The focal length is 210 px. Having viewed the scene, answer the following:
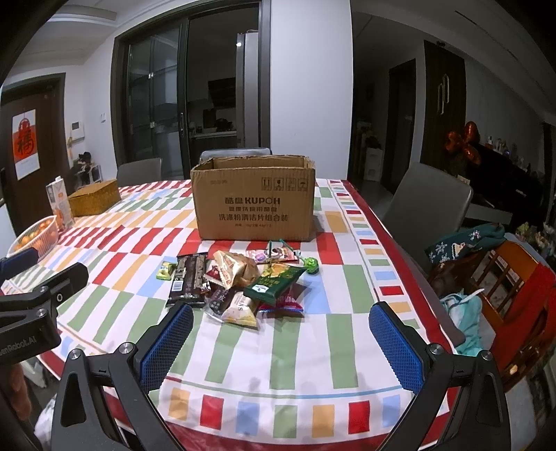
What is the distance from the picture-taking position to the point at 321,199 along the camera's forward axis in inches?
25.20

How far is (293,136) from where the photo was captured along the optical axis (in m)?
1.430

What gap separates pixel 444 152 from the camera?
1.890 m

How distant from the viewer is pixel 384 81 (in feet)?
8.389

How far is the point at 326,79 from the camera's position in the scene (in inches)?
46.35

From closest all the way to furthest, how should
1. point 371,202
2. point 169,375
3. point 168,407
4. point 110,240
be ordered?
1. point 168,407
2. point 169,375
3. point 110,240
4. point 371,202

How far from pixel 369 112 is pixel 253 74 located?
2652 millimetres

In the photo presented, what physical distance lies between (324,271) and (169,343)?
0.999 feet

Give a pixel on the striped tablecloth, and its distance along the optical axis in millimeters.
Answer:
(347, 288), 320 millimeters

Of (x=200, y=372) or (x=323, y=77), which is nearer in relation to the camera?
(x=200, y=372)

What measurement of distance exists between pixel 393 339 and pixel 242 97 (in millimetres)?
1919

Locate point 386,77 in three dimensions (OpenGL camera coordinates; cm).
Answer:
(176.4, 271.5, -249.2)

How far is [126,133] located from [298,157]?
2076 mm

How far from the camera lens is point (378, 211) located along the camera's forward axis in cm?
238.1

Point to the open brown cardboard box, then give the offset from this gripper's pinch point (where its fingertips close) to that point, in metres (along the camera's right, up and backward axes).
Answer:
[253, 201], offset (-0.052, 0.105, -0.256)

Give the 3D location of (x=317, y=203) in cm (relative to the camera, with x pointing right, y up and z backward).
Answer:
(10.5, 10.3, -61.0)

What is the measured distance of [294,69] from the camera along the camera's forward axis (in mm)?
1153

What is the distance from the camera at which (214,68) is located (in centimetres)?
263.8

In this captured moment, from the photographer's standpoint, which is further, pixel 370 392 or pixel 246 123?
pixel 246 123
